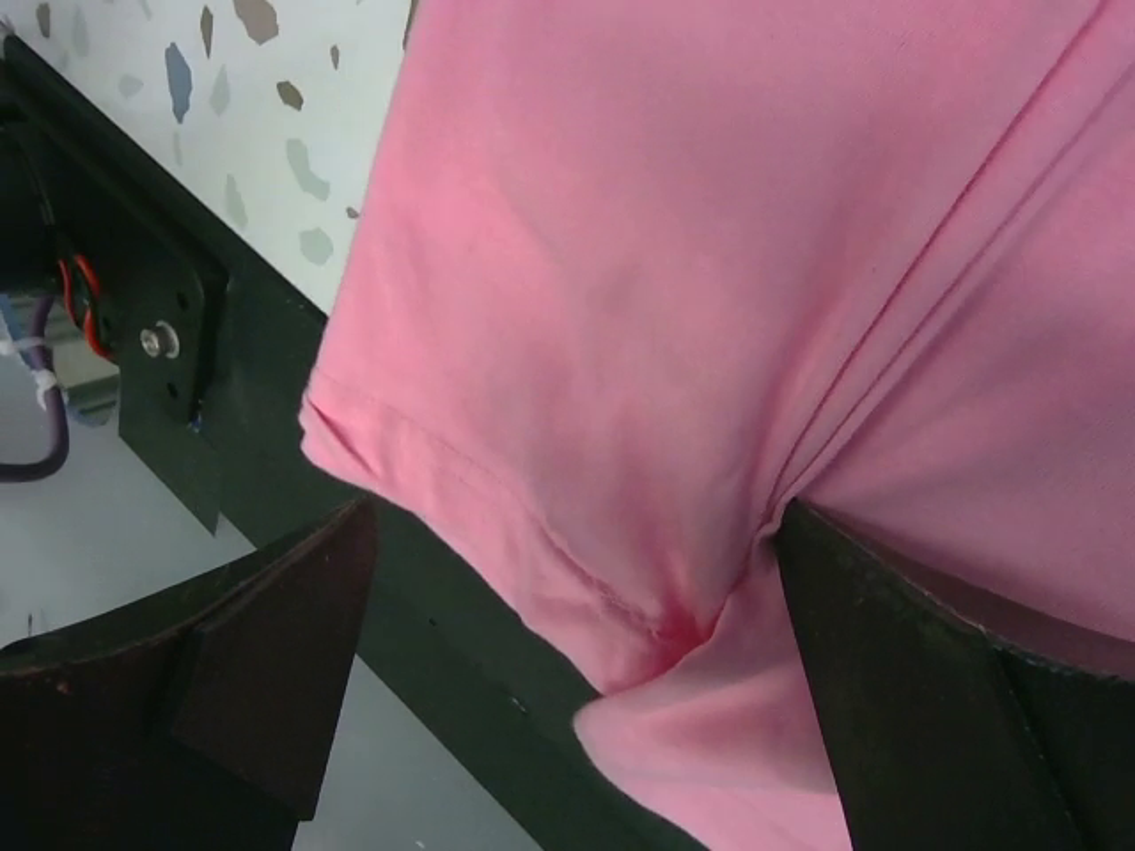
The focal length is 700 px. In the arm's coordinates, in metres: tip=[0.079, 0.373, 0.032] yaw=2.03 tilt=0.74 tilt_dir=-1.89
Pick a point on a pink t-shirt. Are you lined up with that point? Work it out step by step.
Pink t-shirt: at (712, 261)
Going straight down, the gripper lands at: (606, 497)
Offset right in the image ~ 0.020 m
Offset up in the image ~ 0.054 m
Image right, in the arm's axes = (cos(yaw), sin(yaw)) = (cos(2.03), sin(2.03)) = (-0.443, 0.896)
Image up, in the arm's axes = (-sin(yaw), cos(yaw)) = (-0.896, -0.443)
Move = offset right * image right + offset up * image up = 0.020 * (-0.443, 0.896) + 0.054 * (-0.896, -0.443) = (-0.057, -0.006) m
Target = tip + move = (0.079, 0.373) + (-0.057, -0.006) = (0.022, 0.367) m
Distance to move = sqrt((-0.057)**2 + (-0.006)**2) = 0.057 m
Lined up (within 0.02 m)? 0.057 >= 0.02, so no
